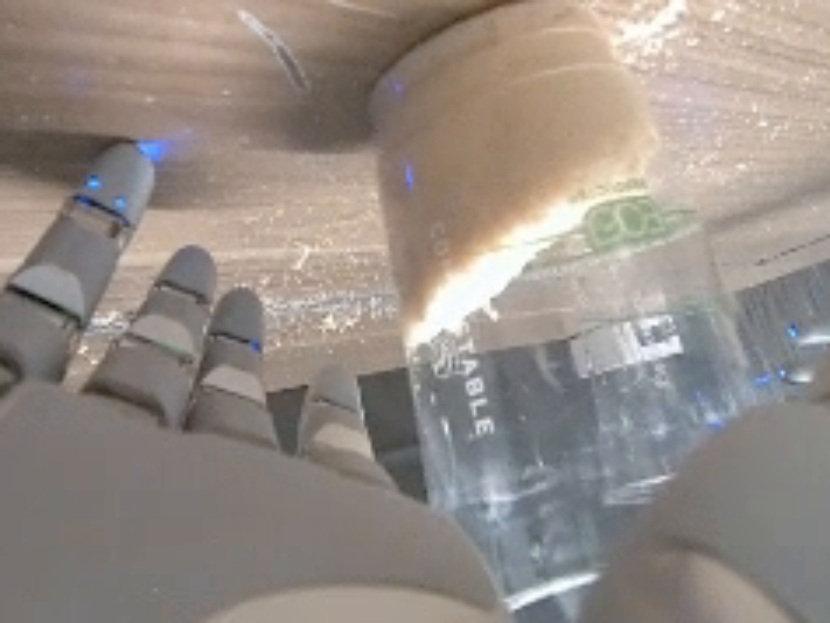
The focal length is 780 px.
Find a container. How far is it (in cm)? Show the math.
Position in the image: (565, 309)
Edge pixels: (403, 333), (713, 256)
Size in pixels = sqrt((713 - 403)**2 + (333 - 256)**2) = 319 px
Actual size ~ 6.8 cm
Distance from the camera = focal length * actual size / size in pixels = 780 * 6.8 / 319 = 16.6 cm
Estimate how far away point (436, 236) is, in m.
0.173
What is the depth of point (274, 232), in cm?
28.1
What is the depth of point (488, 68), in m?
0.170
